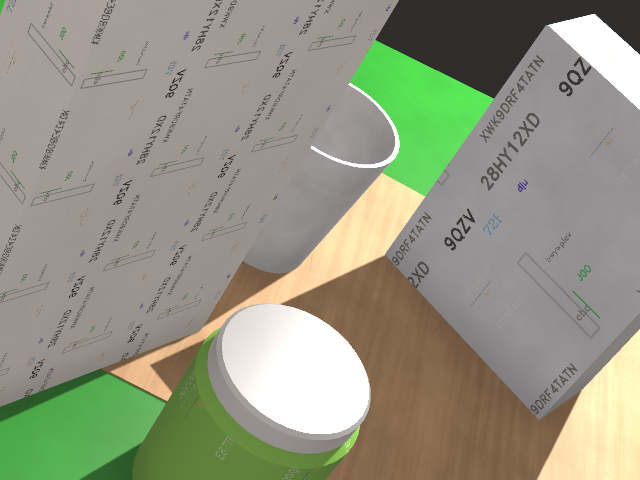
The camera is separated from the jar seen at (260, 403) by 56 cm.
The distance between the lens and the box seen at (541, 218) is 78 cm.
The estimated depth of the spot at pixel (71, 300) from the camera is 59 cm.
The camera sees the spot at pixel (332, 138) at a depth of 80 cm.
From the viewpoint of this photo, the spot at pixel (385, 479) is 72 cm away.
